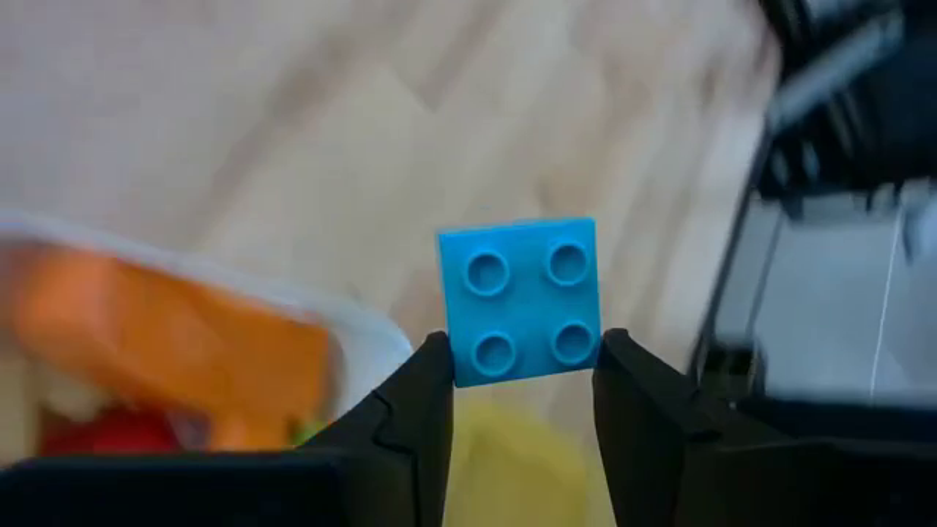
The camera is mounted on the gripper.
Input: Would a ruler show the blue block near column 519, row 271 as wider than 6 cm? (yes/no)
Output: no
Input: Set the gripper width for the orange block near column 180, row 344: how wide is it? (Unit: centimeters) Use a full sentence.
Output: The estimated width of the orange block near column 180, row 344 is 3.7 cm.
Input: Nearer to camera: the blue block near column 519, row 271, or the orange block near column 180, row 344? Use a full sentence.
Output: Comparing the blue block near column 519, row 271 with the orange block near column 180, row 344, the nearer to the camera is the blue block.
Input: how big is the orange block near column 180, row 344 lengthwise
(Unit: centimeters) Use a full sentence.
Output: The actual length of the orange block near column 180, row 344 is close to 10.0 cm.
